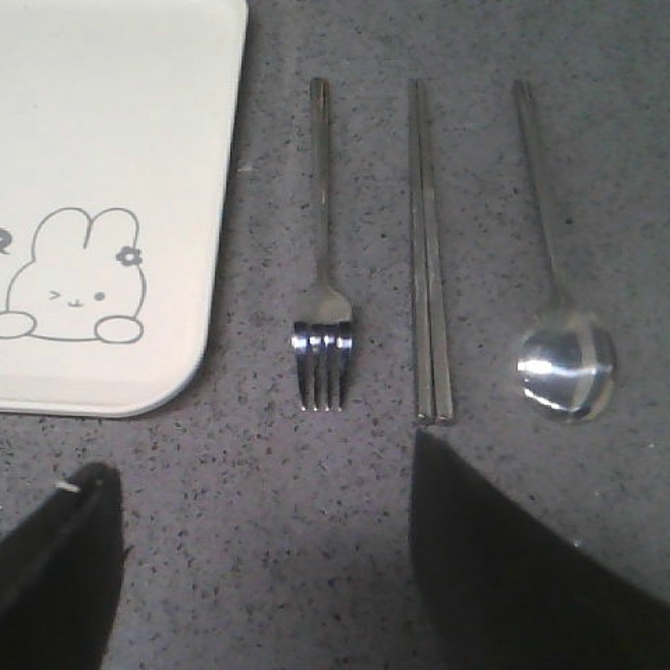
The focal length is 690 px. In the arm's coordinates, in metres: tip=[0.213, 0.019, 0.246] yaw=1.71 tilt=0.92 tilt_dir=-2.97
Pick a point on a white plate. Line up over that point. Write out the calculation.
White plate: at (20, 157)
Spot straight below the gripper: (291, 630)
Error right in the image ≈ -0.126 m
Error up in the image ≈ 0.216 m
Image right, in the arm's axes = (cos(yaw), sin(yaw)) = (cos(1.71), sin(1.71)) = (-0.139, 0.990)
Image up, in the arm's axes = (-sin(yaw), cos(yaw)) = (-0.990, -0.139)
Move = error right · image right + error up · image up = -0.126 · (-0.139, 0.990) + 0.216 · (-0.990, -0.139) = (-0.196, -0.155) m
Goal = tip + move = (0.213, 0.019) + (-0.196, -0.155) = (0.017, -0.136) m
Length of the move = √((-0.196)² + (-0.155)²) = 0.250 m
Lined up to begin with (within 0.02 m)? 0.250 ≥ 0.02, so no
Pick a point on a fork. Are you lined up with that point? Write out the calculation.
Fork: at (321, 334)
Spot straight below the gripper: (291, 630)
Error right in the image ≈ 0.017 m
Error up in the image ≈ 0.111 m
Image right, in the arm's axes = (cos(yaw), sin(yaw)) = (cos(1.71), sin(1.71)) = (-0.139, 0.990)
Image up, in the arm's axes = (-sin(yaw), cos(yaw)) = (-0.990, -0.139)
Move = error right · image right + error up · image up = 0.017 · (-0.139, 0.990) + 0.111 · (-0.990, -0.139) = (-0.112, 0.001) m
Goal = tip + move = (0.213, 0.019) + (-0.112, 0.001) = (0.101, 0.020) m
Length of the move = √((-0.112)² + 0.001²) = 0.112 m
Lined up (within 0.02 m)? 0.112 ≥ 0.02, so no
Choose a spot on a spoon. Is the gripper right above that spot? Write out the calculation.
Spoon: at (566, 355)
Spot straight below the gripper: (291, 630)
Error right in the image ≈ 0.114 m
Error up in the image ≈ 0.099 m
Image right, in the arm's axes = (cos(yaw), sin(yaw)) = (cos(1.71), sin(1.71)) = (-0.139, 0.990)
Image up, in the arm's axes = (-sin(yaw), cos(yaw)) = (-0.990, -0.139)
Move = error right · image right + error up · image up = 0.114 · (-0.139, 0.990) + 0.099 · (-0.990, -0.139) = (-0.114, 0.099) m
Goal = tip + move = (0.213, 0.019) + (-0.114, 0.099) = (0.099, 0.118) m
Length of the move = √((-0.114)² + 0.099²) = 0.151 m
Lined up (within 0.02 m)? 0.151 ≥ 0.02, so no
